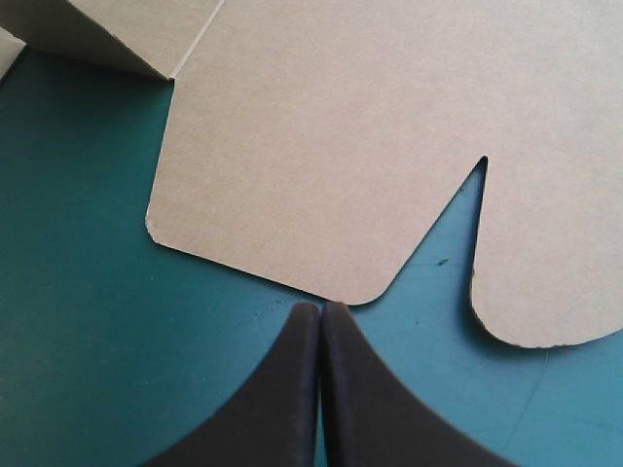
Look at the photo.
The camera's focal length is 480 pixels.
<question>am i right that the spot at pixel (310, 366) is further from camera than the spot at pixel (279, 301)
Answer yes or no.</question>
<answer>No.</answer>
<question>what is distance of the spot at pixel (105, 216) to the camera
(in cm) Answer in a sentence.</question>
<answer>It's 24.5 cm away.</answer>
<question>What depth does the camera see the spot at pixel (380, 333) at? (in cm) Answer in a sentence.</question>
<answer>That's 20.3 cm.</answer>
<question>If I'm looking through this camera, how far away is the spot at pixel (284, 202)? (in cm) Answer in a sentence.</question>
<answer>It's roughly 23.0 cm from the lens.</answer>
